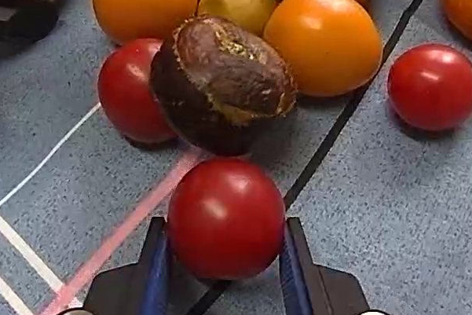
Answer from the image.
### Can the hand, opened 1 centimeter, get around the red tomato at 225,217? Answer yes or no.
No.

### Range to the red tomato at 225,217 (centimeters)? Just the number.
10.7

